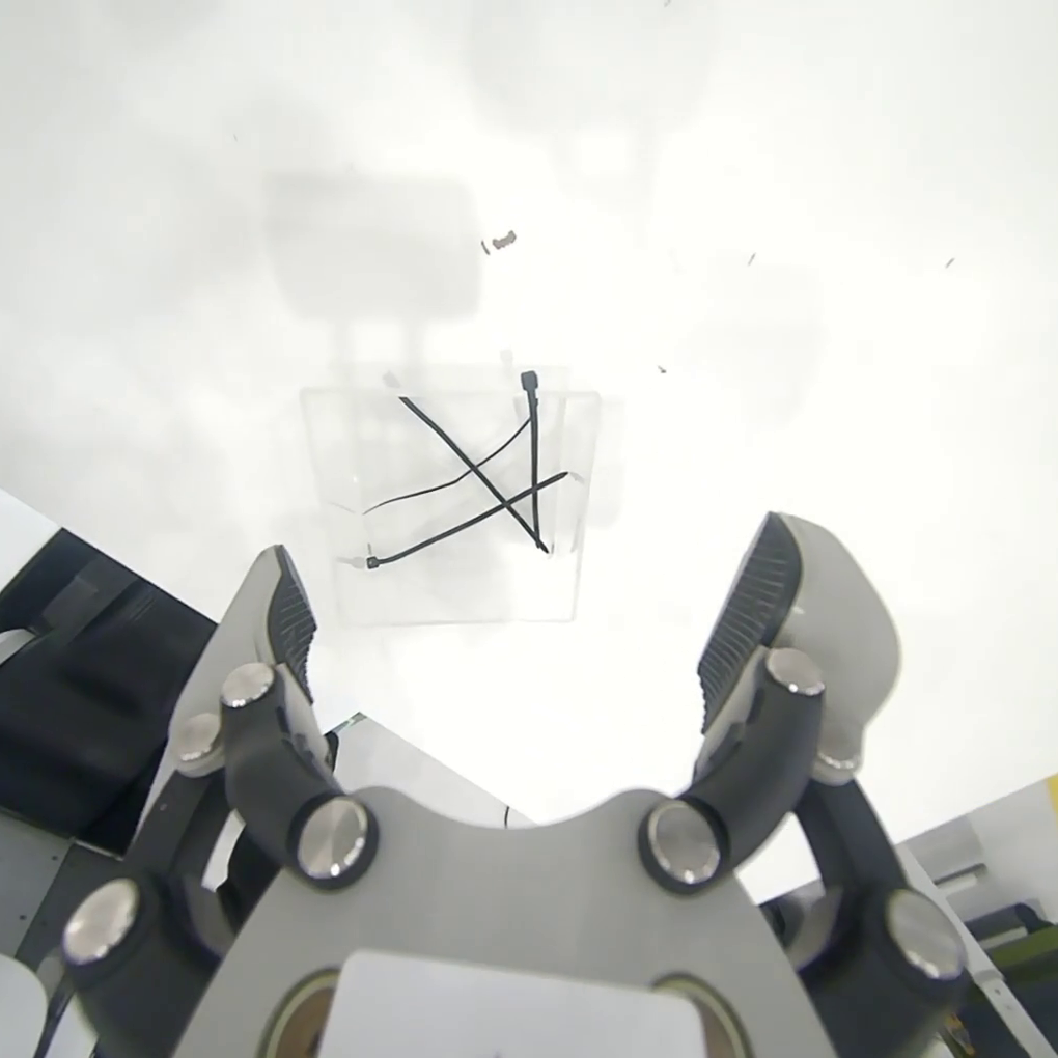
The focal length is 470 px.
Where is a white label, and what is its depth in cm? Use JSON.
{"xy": [413, 1025], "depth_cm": 4.2}
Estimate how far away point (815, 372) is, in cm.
18.8
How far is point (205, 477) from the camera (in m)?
0.193
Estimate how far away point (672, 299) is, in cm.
17.2
